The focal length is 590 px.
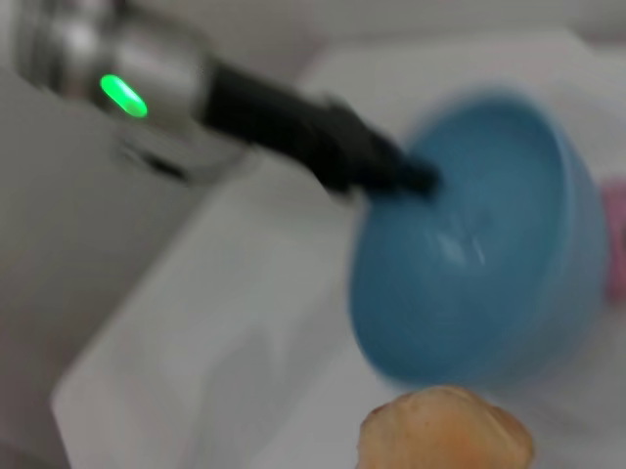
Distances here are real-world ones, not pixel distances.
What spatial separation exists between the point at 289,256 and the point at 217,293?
9.7cm

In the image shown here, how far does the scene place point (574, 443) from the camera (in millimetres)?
331

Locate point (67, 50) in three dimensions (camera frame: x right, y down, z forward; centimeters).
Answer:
(-12.9, -9.5, 30.5)

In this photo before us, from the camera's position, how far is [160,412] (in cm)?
57.0

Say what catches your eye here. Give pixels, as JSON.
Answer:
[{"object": "bowl", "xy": [489, 294]}, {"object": "bread", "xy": [445, 434]}]

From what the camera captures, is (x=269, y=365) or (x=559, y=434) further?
(x=269, y=365)

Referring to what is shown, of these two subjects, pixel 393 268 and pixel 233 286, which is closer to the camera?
pixel 393 268

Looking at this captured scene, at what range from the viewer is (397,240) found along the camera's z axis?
387 millimetres

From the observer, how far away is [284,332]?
20.97 inches

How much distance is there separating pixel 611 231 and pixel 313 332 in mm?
260

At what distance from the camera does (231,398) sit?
1.717 feet

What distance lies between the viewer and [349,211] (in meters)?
0.580

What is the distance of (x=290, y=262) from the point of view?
59.0 cm

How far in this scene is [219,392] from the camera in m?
0.538

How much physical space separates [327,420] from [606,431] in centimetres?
19.6

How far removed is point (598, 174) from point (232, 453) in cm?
34.9

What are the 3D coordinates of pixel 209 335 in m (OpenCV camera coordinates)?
(-0.111, 0.101, 0.600)
